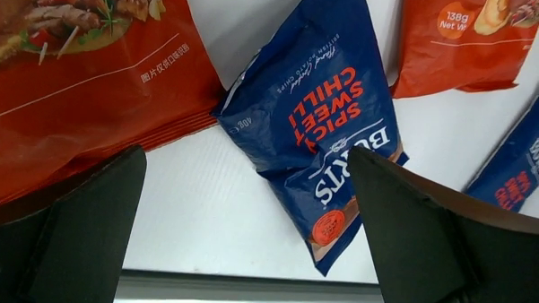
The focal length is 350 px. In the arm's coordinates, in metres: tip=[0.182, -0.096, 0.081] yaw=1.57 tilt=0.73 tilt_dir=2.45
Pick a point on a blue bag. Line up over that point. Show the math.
Blue bag: pixel (508, 179)
Going straight down, the gripper lands at: (203, 120)
Gap right in the image ≈ 0.403 m
Gap up in the image ≈ -0.149 m
Image right, in the arm's axes = (cos(yaw), sin(yaw)) = (cos(1.57), sin(1.57)) = (0.001, 1.000)
Image up, in the arm's axes = (-sin(yaw), cos(yaw)) = (-1.000, 0.001)
Move = gap right * image right + gap up * image up = 0.403 * (0.001, 1.000) + (-0.149) * (-1.000, 0.001) = (0.149, 0.403) m
New position = tip + move = (0.182, -0.096) + (0.149, 0.403) = (0.331, 0.307) m
Length of the move = sqrt(0.149^2 + 0.403^2) = 0.430 m
Lined up to begin with (within 0.02 m)? 0.430 >= 0.02, so no
